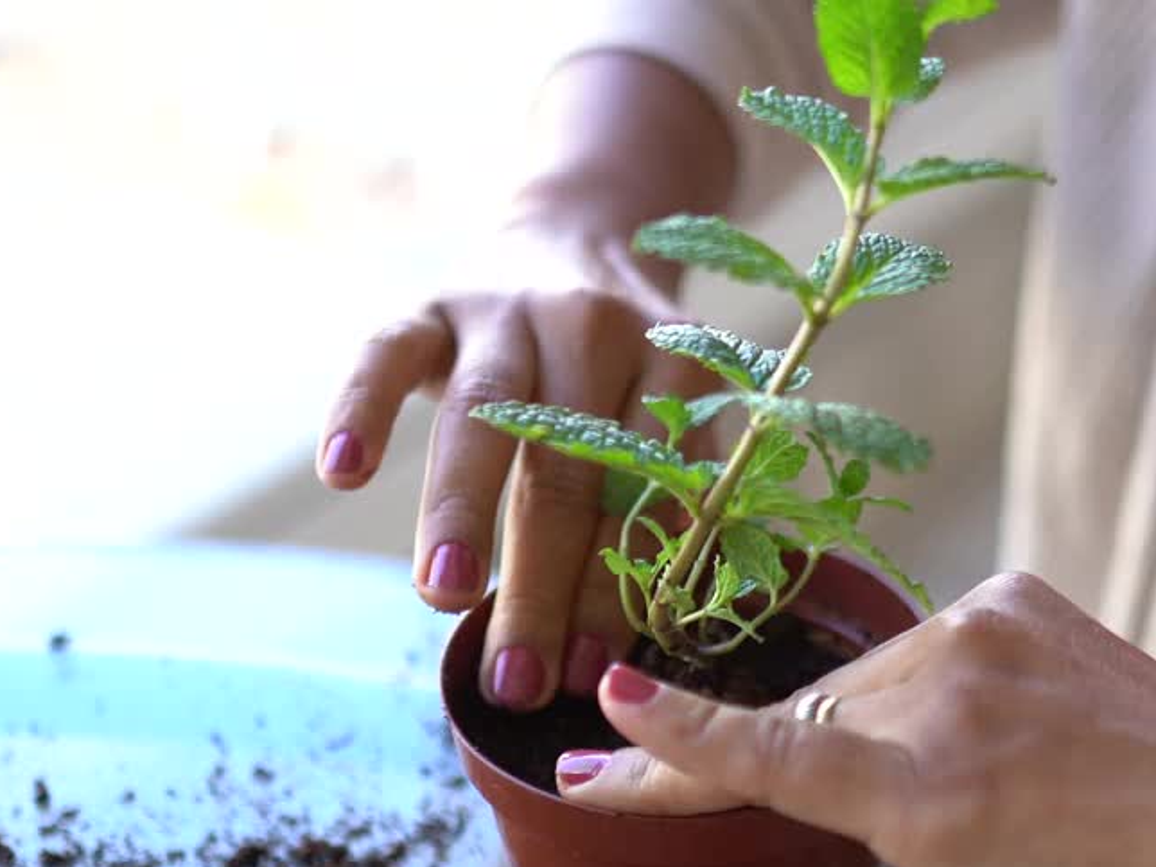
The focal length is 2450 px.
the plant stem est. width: 4 mm
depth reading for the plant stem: 472 mm
